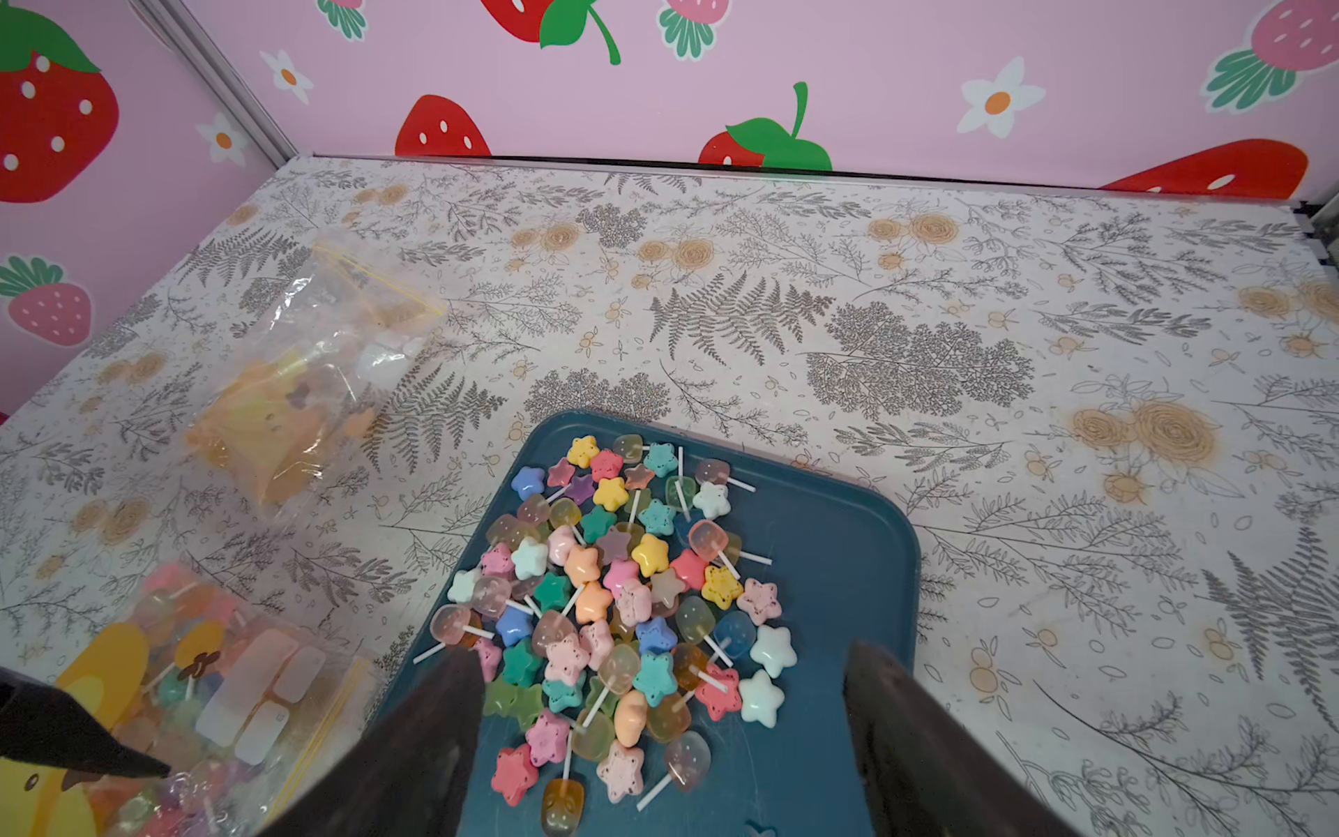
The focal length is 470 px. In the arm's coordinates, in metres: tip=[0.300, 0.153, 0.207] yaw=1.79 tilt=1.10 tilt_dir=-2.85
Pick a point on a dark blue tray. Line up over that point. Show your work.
Dark blue tray: pixel (839, 538)
Spot straight below the gripper: (713, 740)
Gap right in the image ≈ 0.084 m
Gap up in the image ≈ 0.098 m
Image right, in the arm's axes = (cos(yaw), sin(yaw)) = (cos(1.79), sin(1.79)) = (-0.217, 0.976)
Image up, in the arm's axes = (-sin(yaw), cos(yaw)) = (-0.976, -0.217)
Move = gap right · image right + gap up · image up = 0.084 · (-0.217, 0.976) + 0.098 · (-0.976, -0.217) = (-0.114, 0.061) m
Target = tip + move = (0.300, 0.153) + (-0.114, 0.061) = (0.186, 0.214) m
Distance to move = √((-0.114)² + 0.061²) = 0.129 m
Lined up before moving (within 0.02 m)? 0.129 ≥ 0.02, so no
